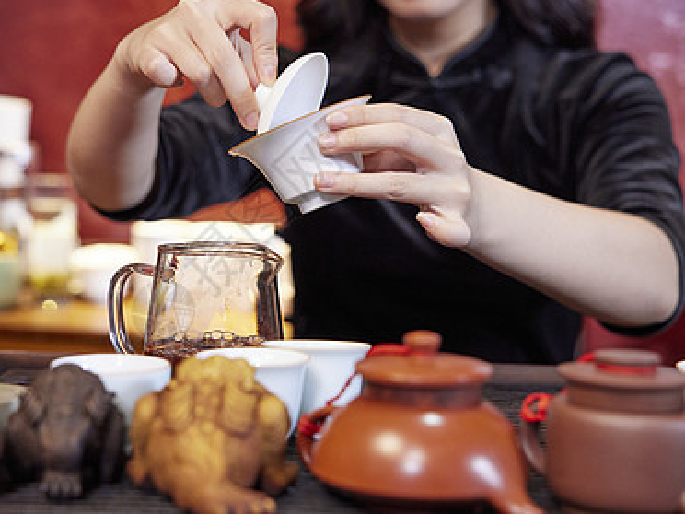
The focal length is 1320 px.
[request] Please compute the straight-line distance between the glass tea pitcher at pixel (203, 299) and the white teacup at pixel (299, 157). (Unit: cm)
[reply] 12.9 centimeters
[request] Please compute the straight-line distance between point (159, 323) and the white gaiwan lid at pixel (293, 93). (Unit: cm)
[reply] 18.6 centimeters
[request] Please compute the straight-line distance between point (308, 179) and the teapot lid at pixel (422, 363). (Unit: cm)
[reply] 18.8 centimeters
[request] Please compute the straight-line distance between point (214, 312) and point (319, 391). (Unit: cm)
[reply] 10.5 centimeters
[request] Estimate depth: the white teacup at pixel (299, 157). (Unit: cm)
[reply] 84.9 centimeters
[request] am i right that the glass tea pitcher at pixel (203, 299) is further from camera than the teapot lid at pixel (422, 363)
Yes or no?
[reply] yes
